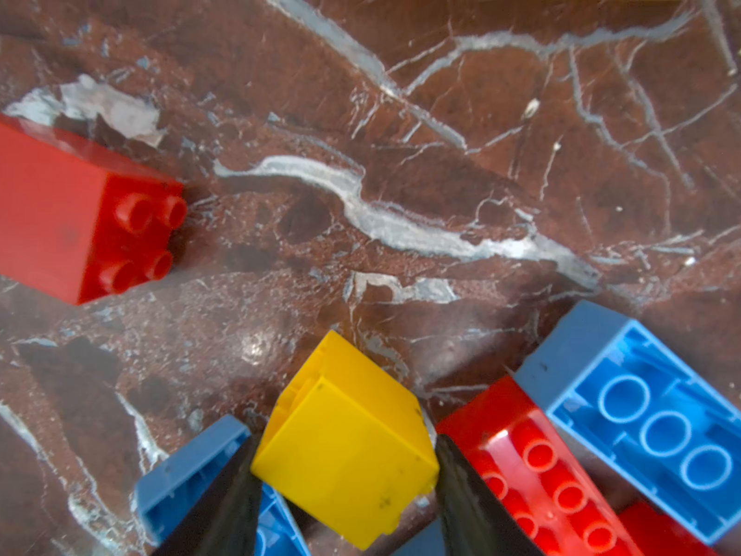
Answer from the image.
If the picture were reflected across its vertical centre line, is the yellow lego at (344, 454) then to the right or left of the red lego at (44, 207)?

Left

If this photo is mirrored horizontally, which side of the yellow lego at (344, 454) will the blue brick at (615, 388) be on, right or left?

Left

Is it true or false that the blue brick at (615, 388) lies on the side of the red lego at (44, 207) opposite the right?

False

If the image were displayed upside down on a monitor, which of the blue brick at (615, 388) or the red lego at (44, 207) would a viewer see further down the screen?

The red lego

